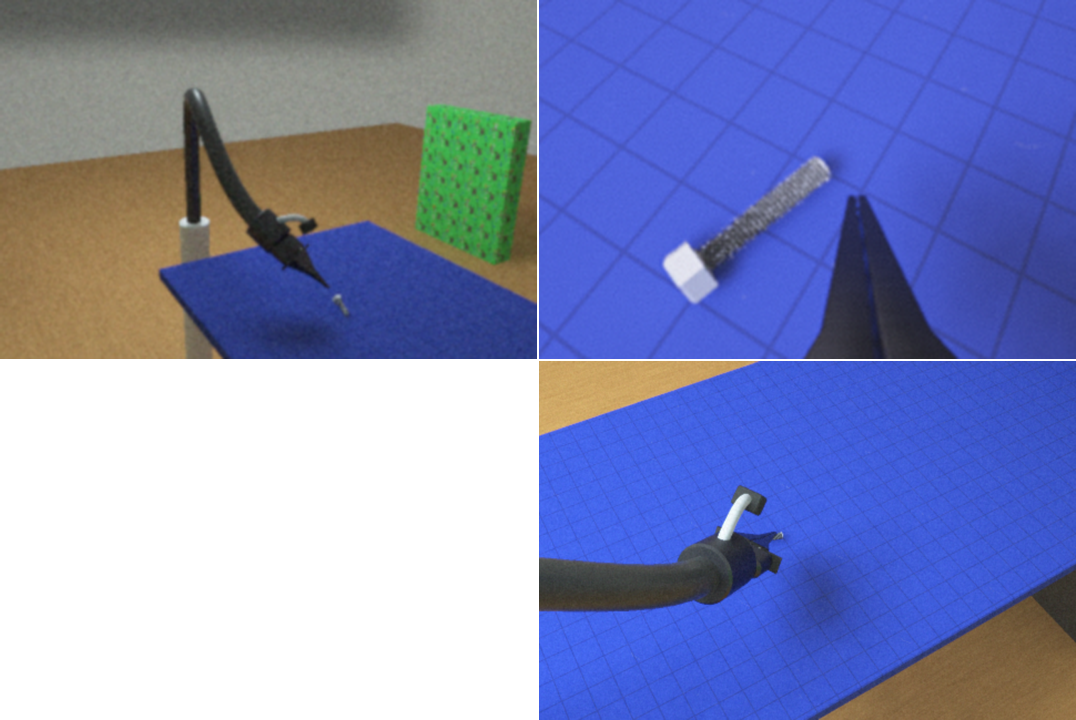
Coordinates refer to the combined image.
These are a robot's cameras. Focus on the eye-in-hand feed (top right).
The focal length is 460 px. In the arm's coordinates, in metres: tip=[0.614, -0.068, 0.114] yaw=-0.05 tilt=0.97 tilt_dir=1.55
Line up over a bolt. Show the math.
Bolt: at (699, 265)
Spot straight below the gripper: (850, 269)
Gap right in the image ≈ -0.054 m
Gap up in the image ≈ -0.005 m
Image right, in the arm's axes = (cos(yaw), sin(yaw)) = (cos(-0.05), sin(-0.05)) = (0.999, -0.050)
Image up, in the arm's axes = (-sin(yaw), cos(yaw)) = (0.050, 0.999)
Move = gap right × image right + gap up × image up = -0.054 × (0.999, -0.050) + (-0.005) × (0.050, 0.999) = (-0.054, -0.002) m
Target = tip + move = (0.614, -0.068) + (-0.054, -0.002) = (0.560, -0.070) m
Length of the move = √((-0.054)² + (-0.002)²) = 0.054 m
Already lined up (within 0.02 m)? 0.054 ≥ 0.02, so no
